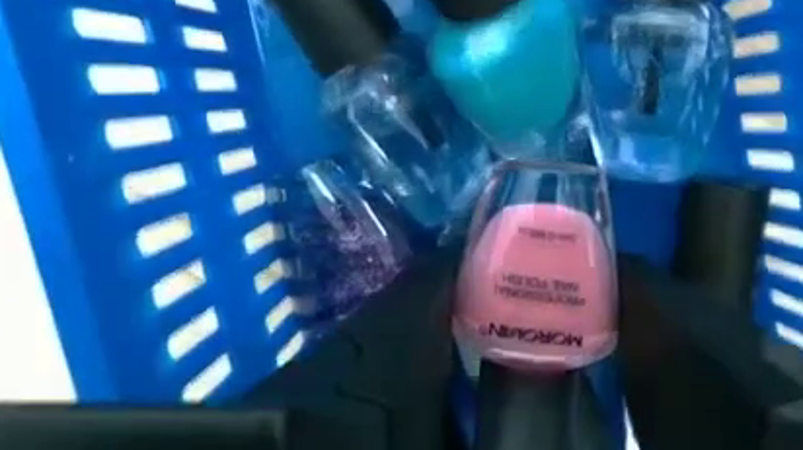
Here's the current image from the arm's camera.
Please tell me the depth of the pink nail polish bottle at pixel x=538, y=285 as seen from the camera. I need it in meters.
0.09 m.
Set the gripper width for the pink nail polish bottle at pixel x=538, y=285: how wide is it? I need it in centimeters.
2 cm
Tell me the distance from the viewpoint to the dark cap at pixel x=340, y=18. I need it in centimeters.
I'd say 10 cm.
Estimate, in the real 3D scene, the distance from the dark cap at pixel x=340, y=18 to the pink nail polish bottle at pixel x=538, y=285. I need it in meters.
Looks like 0.05 m.
